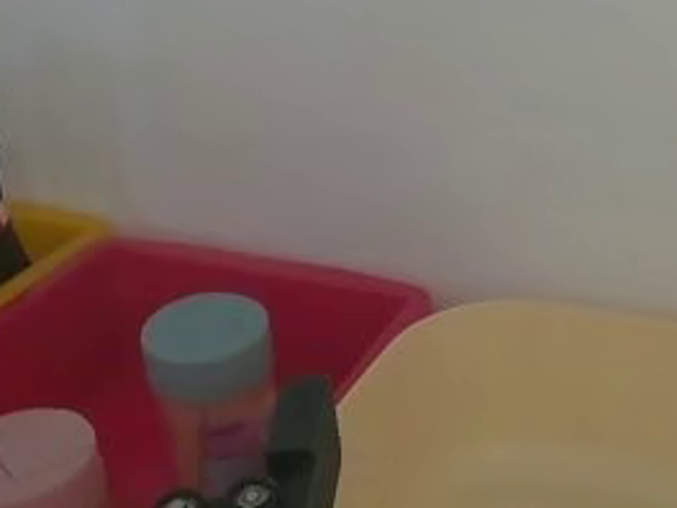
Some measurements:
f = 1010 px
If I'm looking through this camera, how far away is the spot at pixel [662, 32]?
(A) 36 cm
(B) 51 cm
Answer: A
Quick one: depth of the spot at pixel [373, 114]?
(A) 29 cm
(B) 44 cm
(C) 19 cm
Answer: B
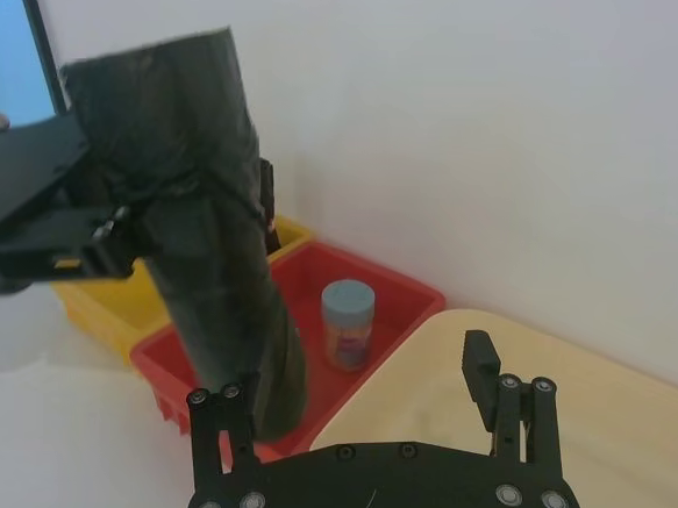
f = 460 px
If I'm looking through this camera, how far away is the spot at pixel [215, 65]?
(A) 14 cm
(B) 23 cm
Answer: A
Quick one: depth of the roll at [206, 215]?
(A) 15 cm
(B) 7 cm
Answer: A
